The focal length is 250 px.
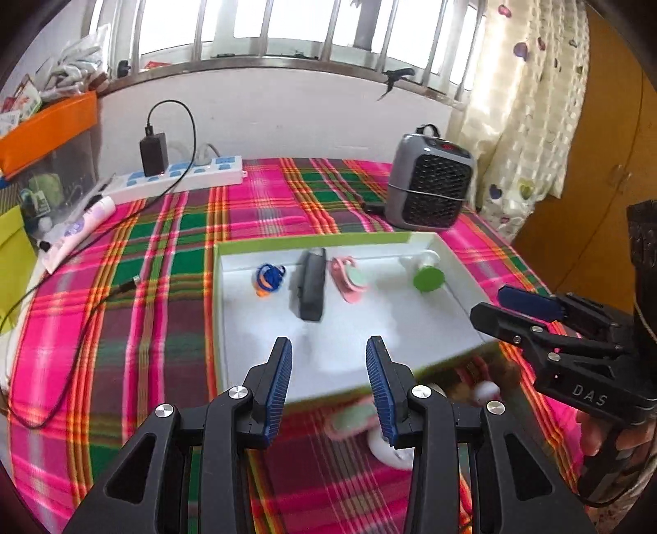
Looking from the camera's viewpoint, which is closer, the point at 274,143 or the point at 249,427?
the point at 249,427

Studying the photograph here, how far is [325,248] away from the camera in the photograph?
245 millimetres

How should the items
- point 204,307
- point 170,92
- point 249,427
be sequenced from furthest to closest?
point 170,92
point 204,307
point 249,427

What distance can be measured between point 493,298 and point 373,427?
0.229m

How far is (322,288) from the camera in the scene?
19.9 cm

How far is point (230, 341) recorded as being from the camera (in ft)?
0.591

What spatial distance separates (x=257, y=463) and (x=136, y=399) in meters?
0.100

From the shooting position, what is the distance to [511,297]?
0.159 metres

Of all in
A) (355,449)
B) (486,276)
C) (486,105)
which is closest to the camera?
(355,449)

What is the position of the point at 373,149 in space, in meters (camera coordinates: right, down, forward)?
(0.116, -0.331, 0.579)

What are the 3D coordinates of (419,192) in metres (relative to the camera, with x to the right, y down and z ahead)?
(0.110, -0.106, 0.281)

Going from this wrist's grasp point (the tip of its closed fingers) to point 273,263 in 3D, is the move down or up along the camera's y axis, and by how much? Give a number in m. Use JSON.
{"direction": "up", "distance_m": 0.050}

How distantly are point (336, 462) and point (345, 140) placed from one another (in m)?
0.608

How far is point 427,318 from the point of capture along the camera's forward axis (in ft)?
0.749

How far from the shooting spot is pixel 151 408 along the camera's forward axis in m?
0.129

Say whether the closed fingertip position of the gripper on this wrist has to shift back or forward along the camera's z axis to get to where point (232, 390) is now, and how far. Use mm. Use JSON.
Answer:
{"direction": "back", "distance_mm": 53}

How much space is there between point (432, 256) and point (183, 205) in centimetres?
32.6

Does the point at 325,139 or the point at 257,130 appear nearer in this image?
the point at 257,130

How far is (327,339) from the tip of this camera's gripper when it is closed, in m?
0.068

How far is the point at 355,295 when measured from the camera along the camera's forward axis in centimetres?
23.2

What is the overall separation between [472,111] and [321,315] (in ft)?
2.295

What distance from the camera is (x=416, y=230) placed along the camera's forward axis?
1.091 ft

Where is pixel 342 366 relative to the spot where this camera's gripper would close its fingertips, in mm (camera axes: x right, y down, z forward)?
(11, 31, 52)

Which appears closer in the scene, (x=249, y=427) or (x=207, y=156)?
(x=249, y=427)

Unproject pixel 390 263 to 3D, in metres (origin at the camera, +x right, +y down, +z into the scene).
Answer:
(0.069, -0.017, 0.273)

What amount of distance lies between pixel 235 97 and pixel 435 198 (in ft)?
1.426

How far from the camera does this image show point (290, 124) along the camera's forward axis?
476mm
